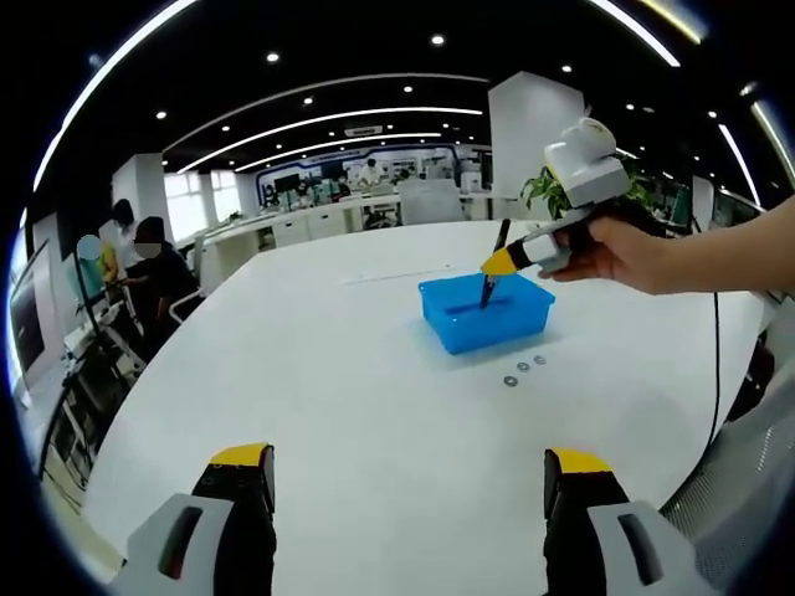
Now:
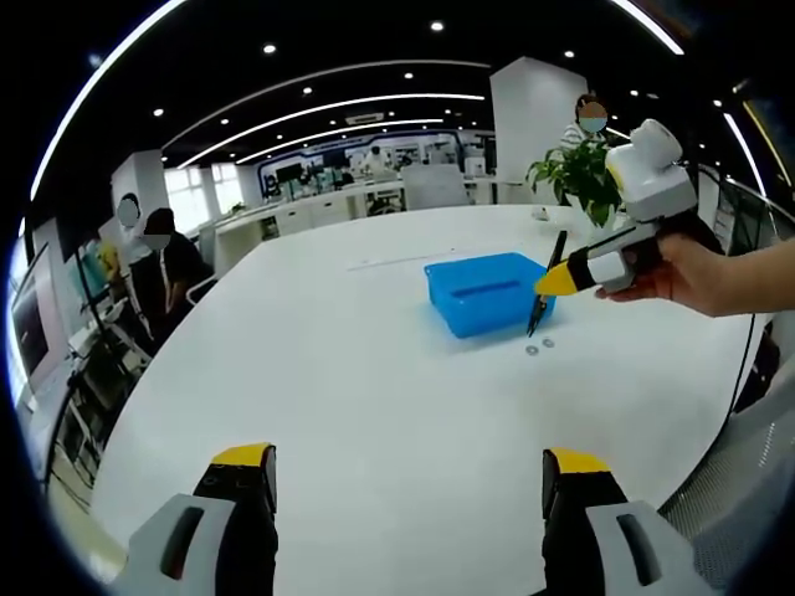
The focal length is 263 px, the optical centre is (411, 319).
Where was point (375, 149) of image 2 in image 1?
[372, 162]
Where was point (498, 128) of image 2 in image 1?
[495, 143]
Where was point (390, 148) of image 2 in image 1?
[388, 161]
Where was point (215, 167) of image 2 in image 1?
[214, 173]
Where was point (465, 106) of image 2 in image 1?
[463, 120]
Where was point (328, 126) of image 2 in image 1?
[327, 137]
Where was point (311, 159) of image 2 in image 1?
[309, 170]
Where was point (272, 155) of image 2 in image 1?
[271, 165]
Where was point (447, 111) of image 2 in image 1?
[445, 125]
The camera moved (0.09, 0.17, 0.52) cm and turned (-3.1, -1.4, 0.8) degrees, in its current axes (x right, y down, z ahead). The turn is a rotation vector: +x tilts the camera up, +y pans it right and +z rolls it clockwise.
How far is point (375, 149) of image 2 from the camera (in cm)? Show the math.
In image 1: (372, 162)
Lens distortion: too large to triangulate
Depth ≈ 438.1 cm
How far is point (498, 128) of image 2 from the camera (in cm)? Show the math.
In image 1: (495, 143)
Lens distortion: too large to triangulate
Depth ≈ 262.0 cm
